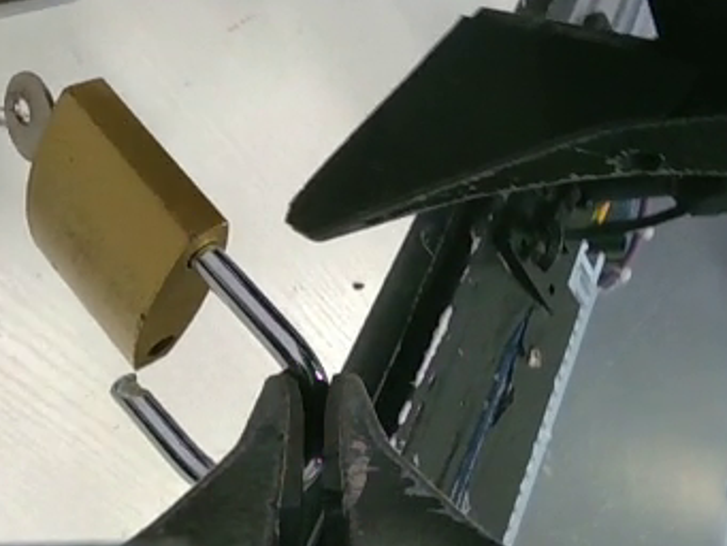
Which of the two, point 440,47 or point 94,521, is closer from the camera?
point 440,47

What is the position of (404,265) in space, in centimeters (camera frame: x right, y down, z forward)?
(2.0, -0.4, 42.0)

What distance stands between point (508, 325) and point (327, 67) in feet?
0.598

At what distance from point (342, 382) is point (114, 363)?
160 millimetres

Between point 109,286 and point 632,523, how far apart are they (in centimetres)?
51.6

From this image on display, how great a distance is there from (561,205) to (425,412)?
158 millimetres

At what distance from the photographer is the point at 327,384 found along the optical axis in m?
0.134

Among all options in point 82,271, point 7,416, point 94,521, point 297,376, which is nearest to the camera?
point 297,376

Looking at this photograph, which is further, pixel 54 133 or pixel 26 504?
pixel 26 504

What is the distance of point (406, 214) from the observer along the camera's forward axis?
193mm

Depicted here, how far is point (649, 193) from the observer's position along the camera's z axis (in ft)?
1.584

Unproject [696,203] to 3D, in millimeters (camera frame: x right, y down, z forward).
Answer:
(173, -36, 439)

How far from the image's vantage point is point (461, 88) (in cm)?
20.1

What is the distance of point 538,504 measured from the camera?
480 millimetres

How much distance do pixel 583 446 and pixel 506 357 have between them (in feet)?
0.367

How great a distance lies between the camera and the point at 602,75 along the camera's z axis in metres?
0.182

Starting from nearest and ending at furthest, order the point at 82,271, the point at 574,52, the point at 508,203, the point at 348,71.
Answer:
1. the point at 82,271
2. the point at 574,52
3. the point at 348,71
4. the point at 508,203

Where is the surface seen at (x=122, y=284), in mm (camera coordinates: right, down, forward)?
(-44, 2, 152)

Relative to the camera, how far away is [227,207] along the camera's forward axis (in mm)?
310

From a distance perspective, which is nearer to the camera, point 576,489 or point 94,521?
point 94,521

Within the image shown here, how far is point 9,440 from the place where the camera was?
243mm

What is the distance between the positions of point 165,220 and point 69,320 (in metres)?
0.132

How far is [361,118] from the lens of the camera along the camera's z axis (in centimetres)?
37.1
